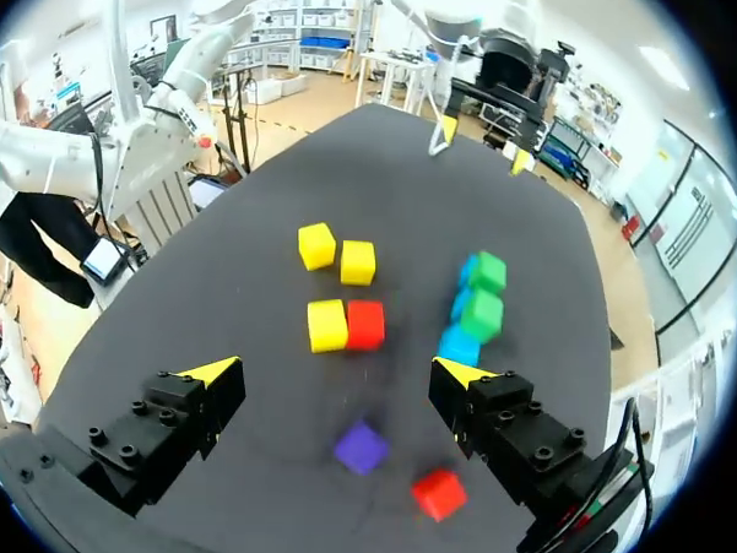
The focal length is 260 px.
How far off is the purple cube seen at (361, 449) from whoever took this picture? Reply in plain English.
Relative to the camera, the purple cube seen at (361, 449) sits at a depth of 6 in.
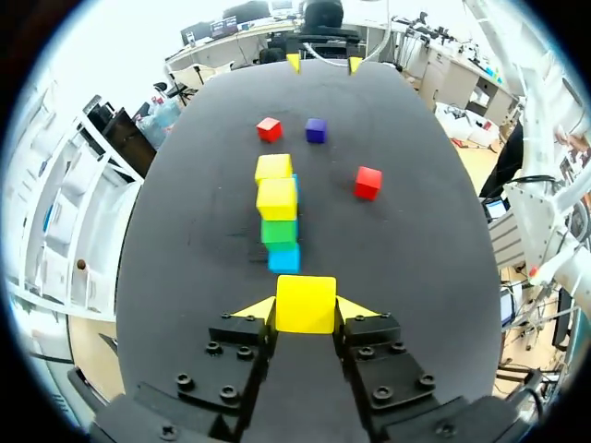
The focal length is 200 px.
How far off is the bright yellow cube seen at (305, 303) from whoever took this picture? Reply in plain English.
Relative to the camera, the bright yellow cube seen at (305, 303) sits at a depth of 4 in.
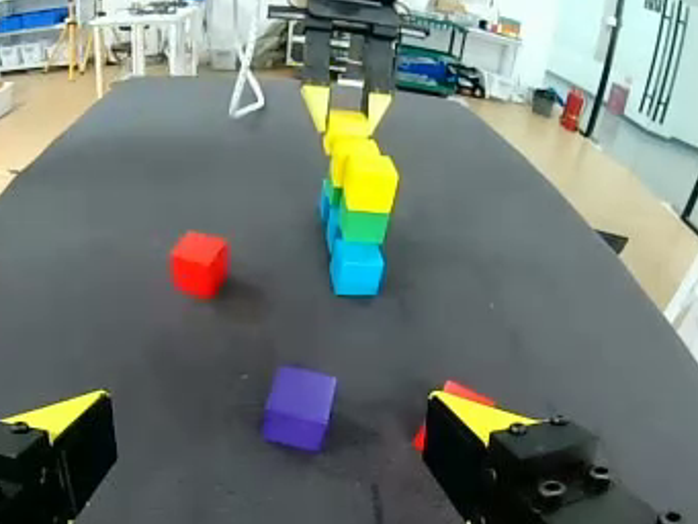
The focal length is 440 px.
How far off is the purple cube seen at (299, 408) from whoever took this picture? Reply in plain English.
Relative to the camera, the purple cube seen at (299, 408) sits at a depth of 8 in.
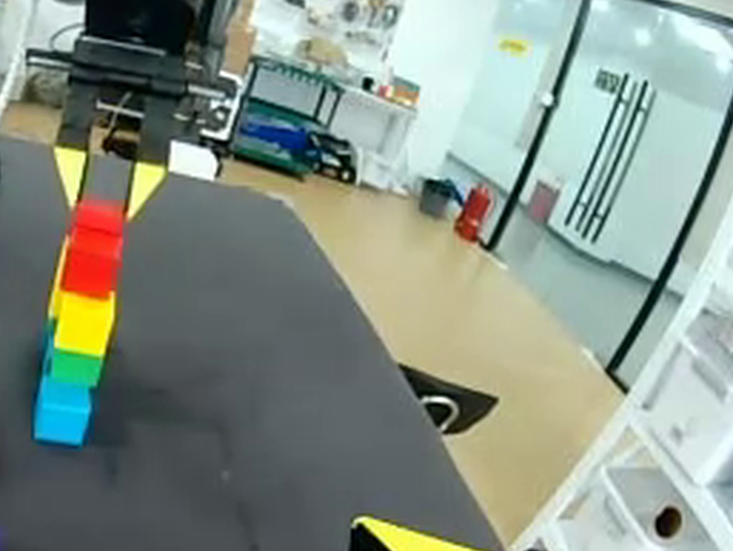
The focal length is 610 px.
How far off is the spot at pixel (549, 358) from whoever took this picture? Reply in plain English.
Relative to the camera, the spot at pixel (549, 358) sits at a depth of 132 in.
